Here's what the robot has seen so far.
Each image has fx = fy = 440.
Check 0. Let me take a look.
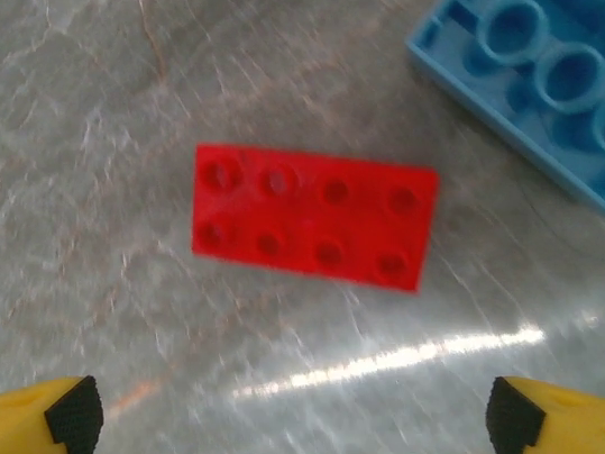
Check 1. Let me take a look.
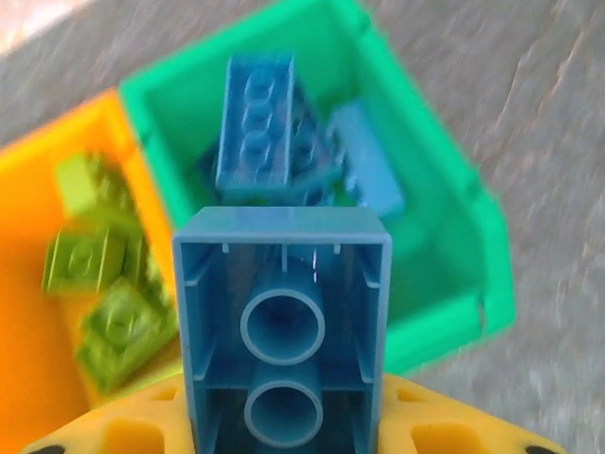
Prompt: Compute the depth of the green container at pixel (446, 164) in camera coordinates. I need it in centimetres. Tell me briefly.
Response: I'd estimate 17.8 centimetres.

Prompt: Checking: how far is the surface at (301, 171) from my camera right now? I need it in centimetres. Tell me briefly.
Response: Looks like 21.6 centimetres.

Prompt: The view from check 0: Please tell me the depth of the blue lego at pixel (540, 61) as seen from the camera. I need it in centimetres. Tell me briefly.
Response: 9.4 centimetres, roughly.

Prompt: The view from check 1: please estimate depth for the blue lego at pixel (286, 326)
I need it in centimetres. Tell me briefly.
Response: 7.2 centimetres from the camera.

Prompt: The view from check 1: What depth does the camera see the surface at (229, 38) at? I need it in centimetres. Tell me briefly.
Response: It's about 20.8 centimetres away.

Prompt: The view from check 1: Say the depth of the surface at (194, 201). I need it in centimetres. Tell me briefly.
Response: Depth: 20.4 centimetres.

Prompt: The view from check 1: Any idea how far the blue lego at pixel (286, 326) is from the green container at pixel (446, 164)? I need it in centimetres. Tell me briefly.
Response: They're about 12.8 centimetres apart.

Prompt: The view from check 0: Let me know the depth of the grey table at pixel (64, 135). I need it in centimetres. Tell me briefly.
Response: Approximately 14.8 centimetres.

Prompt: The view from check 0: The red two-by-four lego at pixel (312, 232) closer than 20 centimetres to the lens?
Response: Yes

